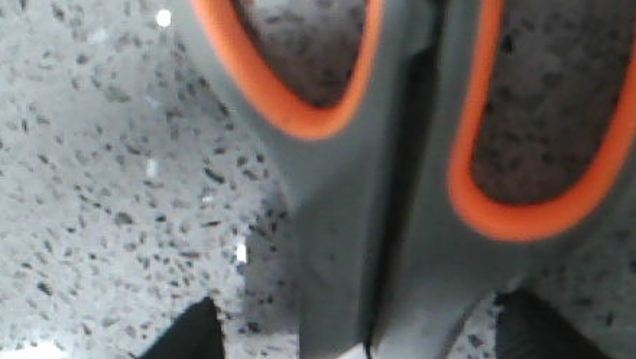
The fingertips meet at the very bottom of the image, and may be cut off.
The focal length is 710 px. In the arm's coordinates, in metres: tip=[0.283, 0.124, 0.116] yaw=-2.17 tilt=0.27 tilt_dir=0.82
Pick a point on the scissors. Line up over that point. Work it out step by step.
Scissors: at (402, 243)
Where the gripper would land: (376, 341)
Gap right in the image ~ 0.005 m
Gap up in the image ~ 0.018 m
Image right, in the arm's axes = (cos(yaw), sin(yaw)) = (cos(-2.17), sin(-2.17)) = (-0.564, -0.826)
Image up, in the arm's axes = (-sin(yaw), cos(yaw)) = (0.826, -0.564)
Move = gap right * image right + gap up * image up = 0.005 * (-0.564, -0.826) + 0.018 * (0.826, -0.564) = (0.012, -0.014) m
Target = tip + move = (0.283, 0.124) + (0.012, -0.014) = (0.295, 0.110) m
Length of the move = sqrt(0.012**2 + (-0.014)**2) = 0.018 m
Lined up already (within 0.02 m)? 0.018 < 0.02, so yes
